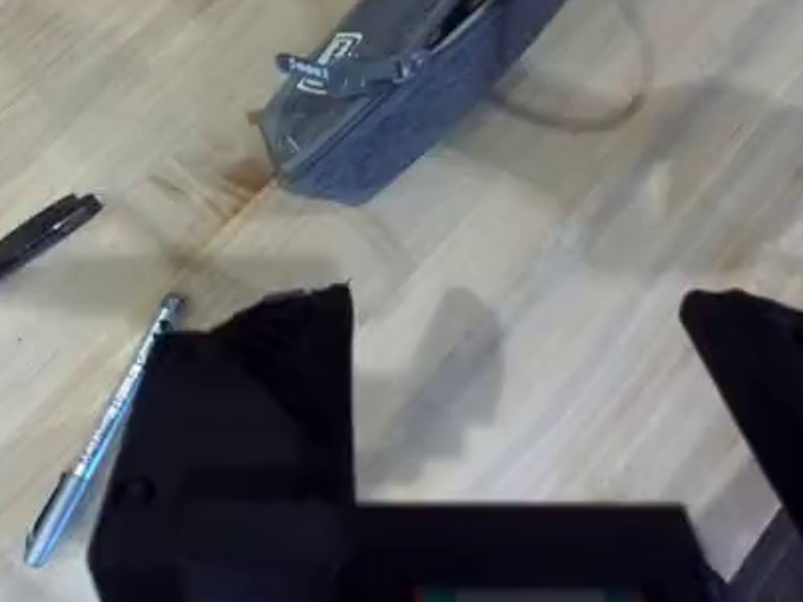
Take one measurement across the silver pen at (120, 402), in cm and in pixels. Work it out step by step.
Physical size ≈ 14.4 cm
Edges: (27, 564), (182, 297)
Apparent size = √((182 - 27)² + (564 - 297)²) = 309 px
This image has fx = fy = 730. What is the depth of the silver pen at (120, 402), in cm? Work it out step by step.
Depth = focal length · physical size / apparent size = 730 · 14.4 / 309 = 34.0 cm
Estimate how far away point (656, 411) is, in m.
0.432
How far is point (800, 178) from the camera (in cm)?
47.2
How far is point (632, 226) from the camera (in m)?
0.441
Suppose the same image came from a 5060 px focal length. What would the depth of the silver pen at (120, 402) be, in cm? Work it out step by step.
Depth = focal length · physical size / apparent size = 5060 · 14.4 / 309 = 235.8 cm
